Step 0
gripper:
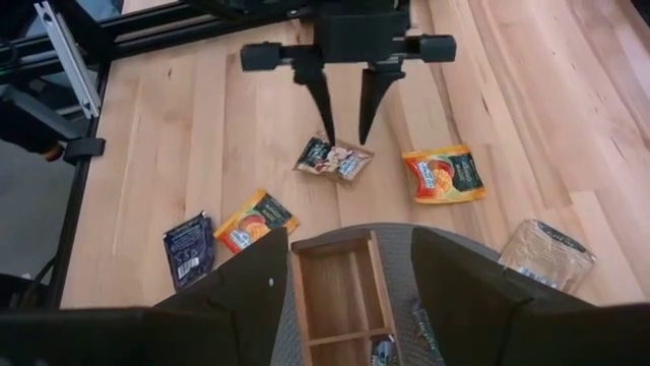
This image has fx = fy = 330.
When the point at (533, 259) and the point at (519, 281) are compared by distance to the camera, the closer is the point at (519, 281).
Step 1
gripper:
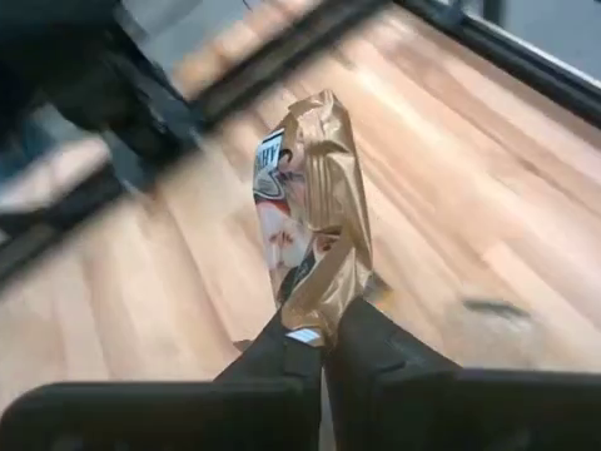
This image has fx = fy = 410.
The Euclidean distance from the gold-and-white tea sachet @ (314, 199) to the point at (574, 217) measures 334 millimeters.
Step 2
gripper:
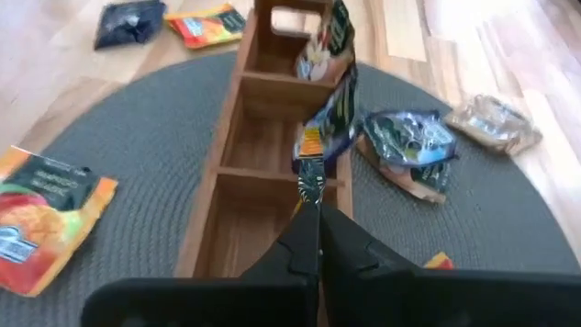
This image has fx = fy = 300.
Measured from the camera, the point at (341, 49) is 204 millimeters away.
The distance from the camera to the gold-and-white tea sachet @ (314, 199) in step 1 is 96 millimeters.
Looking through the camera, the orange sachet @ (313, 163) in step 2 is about 123 millimeters away.
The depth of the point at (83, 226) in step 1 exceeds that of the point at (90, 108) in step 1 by 111 millimeters.
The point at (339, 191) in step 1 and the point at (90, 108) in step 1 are 415 millimeters apart.
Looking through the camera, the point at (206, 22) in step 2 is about 307 millimeters away.
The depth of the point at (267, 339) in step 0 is 79 millimeters.
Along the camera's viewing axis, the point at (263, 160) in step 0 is 402 millimeters out.
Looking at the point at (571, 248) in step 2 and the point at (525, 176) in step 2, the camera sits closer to the point at (571, 248) in step 2.
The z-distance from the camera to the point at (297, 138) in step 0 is 406 millimeters.
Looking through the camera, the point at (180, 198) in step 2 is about 197 millimeters away.
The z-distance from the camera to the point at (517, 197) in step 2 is 224 millimeters.
